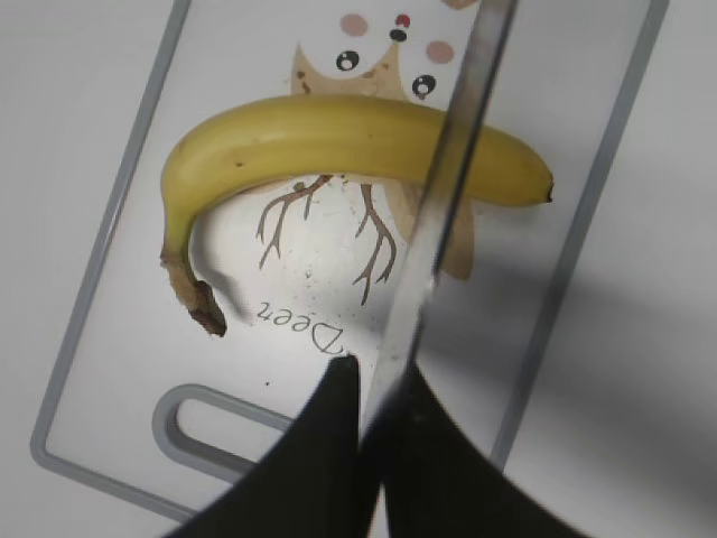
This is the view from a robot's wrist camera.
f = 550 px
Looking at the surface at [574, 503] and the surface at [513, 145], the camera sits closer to the surface at [574, 503].
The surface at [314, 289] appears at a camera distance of 274 millimetres.
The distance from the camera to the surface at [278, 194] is 274 millimetres.
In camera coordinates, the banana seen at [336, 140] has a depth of 238 millimetres.
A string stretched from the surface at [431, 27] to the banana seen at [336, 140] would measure 79 millimetres.
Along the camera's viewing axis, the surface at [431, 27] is 265 millimetres out.
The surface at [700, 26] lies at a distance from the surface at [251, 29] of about 213 millimetres.
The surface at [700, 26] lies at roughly 258 millimetres from the camera.
